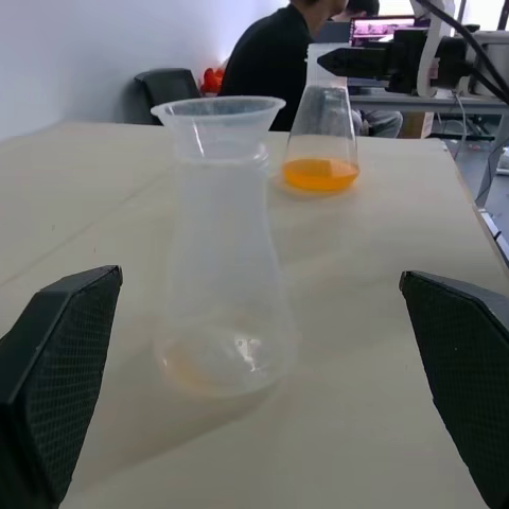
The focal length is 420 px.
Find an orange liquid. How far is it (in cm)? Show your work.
Position in the image: (303, 174)
Opposite edges: (283, 175), (357, 175)
Apparent size = 357 - 283 = 74 px
Physical size: about 8.1 cm
Distance from the camera = focal length * physical size / apparent size = 420 * 8.1 / 74 = 46.0 cm
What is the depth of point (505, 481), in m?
0.065
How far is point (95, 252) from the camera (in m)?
0.364
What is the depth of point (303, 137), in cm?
44.1
